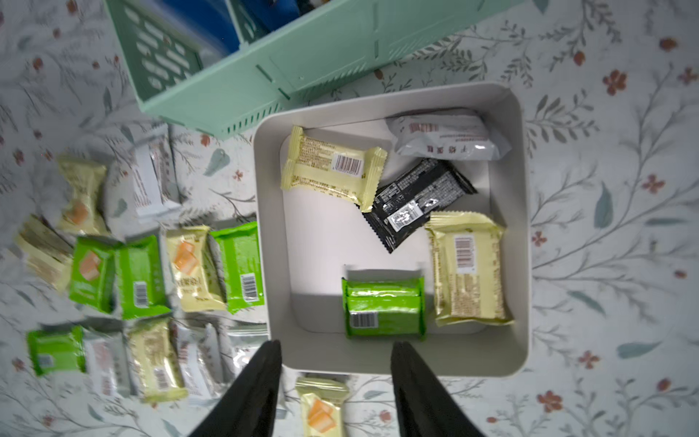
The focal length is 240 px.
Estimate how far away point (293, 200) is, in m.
0.24
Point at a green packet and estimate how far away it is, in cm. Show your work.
Position in the image: (384, 307)
Edge pixels: (344, 307), (424, 306)
Size in pixels = √((424 − 344)² + (307 − 306)²) = 80 px
Real size ≈ 7.0 cm
Distance = focal length × real size ÷ size in pixels = 240 × 7.0 ÷ 80 = 21.0 cm
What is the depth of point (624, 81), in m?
0.19
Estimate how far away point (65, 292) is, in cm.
30.3
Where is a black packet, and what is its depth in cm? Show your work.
Position in the image: (433, 184)
Edge pixels: (373, 228), (456, 170)
Size in pixels = √((456 − 373)² + (228 − 170)²) = 101 px
Real size ≈ 8.3 cm
Distance = focal length × real size ÷ size in pixels = 240 × 8.3 ÷ 101 = 19.7 cm
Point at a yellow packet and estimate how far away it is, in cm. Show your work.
Position in the image: (338, 170)
Edge pixels: (287, 155), (378, 181)
Size in pixels = √((378 − 287)² + (181 − 155)²) = 95 px
Real size ≈ 8.4 cm
Distance = focal length × real size ÷ size in pixels = 240 × 8.4 ÷ 95 = 21.2 cm
